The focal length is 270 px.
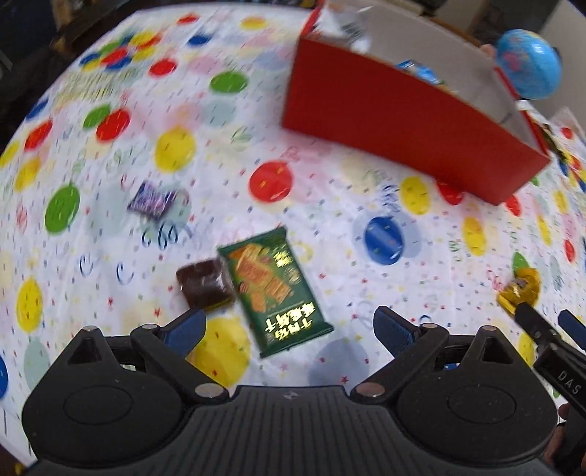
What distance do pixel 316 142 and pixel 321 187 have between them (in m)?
0.053

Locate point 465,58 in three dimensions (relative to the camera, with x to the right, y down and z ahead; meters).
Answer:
(0.258, -0.273, 0.269)

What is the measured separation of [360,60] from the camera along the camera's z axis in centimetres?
16.1

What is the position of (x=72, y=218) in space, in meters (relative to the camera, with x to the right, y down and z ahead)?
(-0.192, -0.022, 0.185)

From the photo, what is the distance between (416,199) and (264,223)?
15.1 cm

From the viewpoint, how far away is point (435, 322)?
0.203 m

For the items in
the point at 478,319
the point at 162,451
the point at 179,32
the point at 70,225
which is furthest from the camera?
the point at 179,32

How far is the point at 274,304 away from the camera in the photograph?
0.178 metres

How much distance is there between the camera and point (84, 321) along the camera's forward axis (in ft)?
0.520

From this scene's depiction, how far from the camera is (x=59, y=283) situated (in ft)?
0.537

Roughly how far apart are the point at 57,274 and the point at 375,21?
464 mm

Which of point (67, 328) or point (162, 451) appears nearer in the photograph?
point (162, 451)

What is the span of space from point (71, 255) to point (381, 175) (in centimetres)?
29.0

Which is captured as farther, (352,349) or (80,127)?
(80,127)

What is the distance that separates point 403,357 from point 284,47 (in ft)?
1.330

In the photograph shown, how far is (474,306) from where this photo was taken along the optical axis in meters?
0.214

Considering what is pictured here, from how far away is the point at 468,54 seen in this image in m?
0.262

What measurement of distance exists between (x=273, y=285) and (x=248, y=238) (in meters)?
0.041

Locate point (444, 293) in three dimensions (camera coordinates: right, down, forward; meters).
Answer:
(0.137, 0.044, 0.214)

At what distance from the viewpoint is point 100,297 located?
16.8 centimetres

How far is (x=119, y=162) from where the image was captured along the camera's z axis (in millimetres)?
212

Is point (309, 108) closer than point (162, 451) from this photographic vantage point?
No

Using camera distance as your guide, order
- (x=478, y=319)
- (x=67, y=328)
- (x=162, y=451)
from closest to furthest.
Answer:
(x=162, y=451) < (x=67, y=328) < (x=478, y=319)
